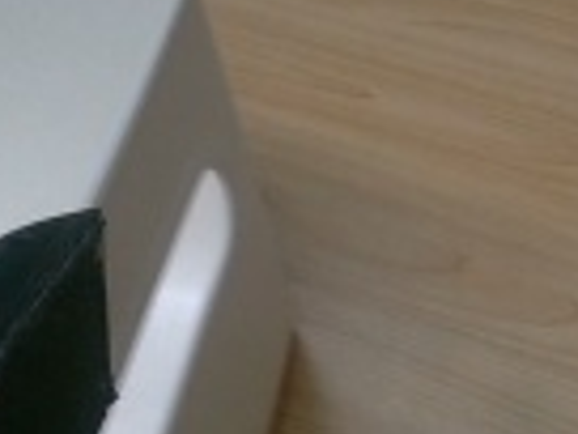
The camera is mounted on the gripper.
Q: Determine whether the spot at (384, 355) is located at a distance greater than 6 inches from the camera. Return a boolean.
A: true
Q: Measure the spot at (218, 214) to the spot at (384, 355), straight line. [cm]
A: It's about 9.1 centimeters.
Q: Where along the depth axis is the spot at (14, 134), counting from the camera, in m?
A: Maybe 0.301 meters.
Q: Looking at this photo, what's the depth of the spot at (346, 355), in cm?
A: Maybe 29.8 centimeters.
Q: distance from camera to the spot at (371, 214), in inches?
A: The spot at (371, 214) sits about 13.2 inches away.
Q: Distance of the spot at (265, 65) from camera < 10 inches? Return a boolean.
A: false
